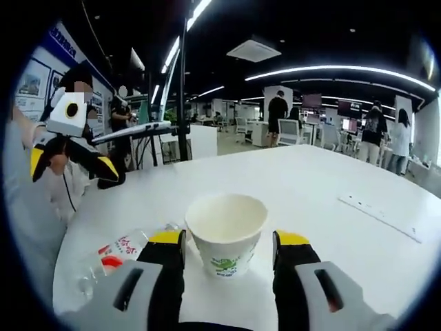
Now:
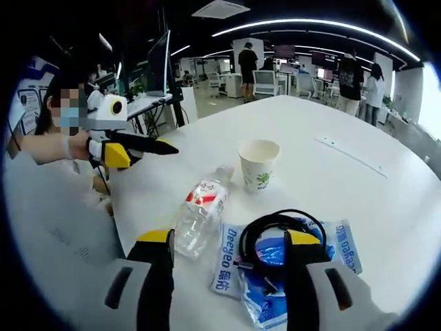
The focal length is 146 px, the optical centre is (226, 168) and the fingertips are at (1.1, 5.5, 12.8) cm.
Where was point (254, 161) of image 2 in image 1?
[205, 239]
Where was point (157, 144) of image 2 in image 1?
[97, 162]
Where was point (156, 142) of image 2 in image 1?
[97, 159]
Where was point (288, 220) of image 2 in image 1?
out of view
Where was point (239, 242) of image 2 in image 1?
out of view
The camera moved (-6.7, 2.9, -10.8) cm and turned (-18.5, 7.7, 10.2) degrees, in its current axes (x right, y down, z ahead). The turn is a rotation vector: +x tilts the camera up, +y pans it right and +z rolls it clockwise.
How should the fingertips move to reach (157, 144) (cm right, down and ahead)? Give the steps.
Match in image 1: (97, 162)
Lens distortion: too large to triangulate
Depth by eye: about 23.3 cm
Right of the camera: about -12.1 cm
Down from the camera: about -4.2 cm
From the fingertips = (right, down, depth) - fingertips = (-12.1, -4.2, 23.3) - (1.1, 5.5, 12.8) = (-13.2, -9.7, 10.5) cm
If I closed now, would that point be between the fingertips? no
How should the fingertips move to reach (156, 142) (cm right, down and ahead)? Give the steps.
Match in image 1: (97, 159)
Lens distortion: too large to triangulate
Depth by eye: about 23.3 cm
Right of the camera: about -12.3 cm
Down from the camera: about -4.6 cm
From the fingertips = (right, down, depth) - fingertips = (-12.3, -4.6, 23.3) - (1.1, 5.5, 12.8) = (-13.4, -10.1, 10.5) cm
If I closed now, would that point be between the fingertips? no
